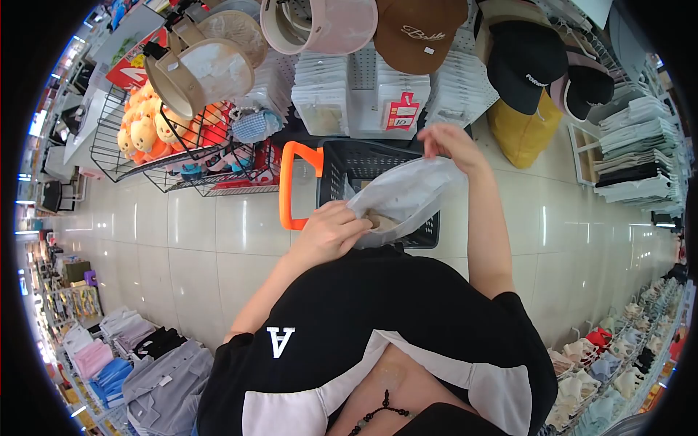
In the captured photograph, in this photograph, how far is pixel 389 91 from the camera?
520mm

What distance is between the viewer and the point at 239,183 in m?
1.337

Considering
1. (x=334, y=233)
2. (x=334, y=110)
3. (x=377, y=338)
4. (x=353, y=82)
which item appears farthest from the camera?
(x=353, y=82)

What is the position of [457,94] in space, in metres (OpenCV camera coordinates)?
(0.283, -0.388, 0.521)

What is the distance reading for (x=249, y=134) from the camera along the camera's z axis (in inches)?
23.97

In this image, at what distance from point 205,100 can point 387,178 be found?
1.356 ft

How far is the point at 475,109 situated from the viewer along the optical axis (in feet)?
1.799

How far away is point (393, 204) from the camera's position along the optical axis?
0.664 meters

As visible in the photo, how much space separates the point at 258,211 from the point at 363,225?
122.1 cm

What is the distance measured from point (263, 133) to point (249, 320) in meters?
0.558

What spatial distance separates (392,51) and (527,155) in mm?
1222

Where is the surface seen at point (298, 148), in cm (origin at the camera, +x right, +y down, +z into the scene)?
(-15.9, -20.9, 55.2)

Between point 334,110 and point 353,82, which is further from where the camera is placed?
point 353,82

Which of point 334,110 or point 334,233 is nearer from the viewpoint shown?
point 334,233

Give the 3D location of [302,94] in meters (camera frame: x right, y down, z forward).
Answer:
(-0.152, -0.360, 0.514)

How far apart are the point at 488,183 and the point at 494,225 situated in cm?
7.3

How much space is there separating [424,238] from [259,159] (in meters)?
0.846

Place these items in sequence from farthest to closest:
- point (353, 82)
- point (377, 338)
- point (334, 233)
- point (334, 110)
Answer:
point (353, 82) → point (334, 110) → point (334, 233) → point (377, 338)

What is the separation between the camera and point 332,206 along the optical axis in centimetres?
33.4

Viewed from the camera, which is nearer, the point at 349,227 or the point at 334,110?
the point at 349,227

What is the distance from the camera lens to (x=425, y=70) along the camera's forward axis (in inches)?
15.54

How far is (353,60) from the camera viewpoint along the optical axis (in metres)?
0.659

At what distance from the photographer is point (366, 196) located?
0.416m
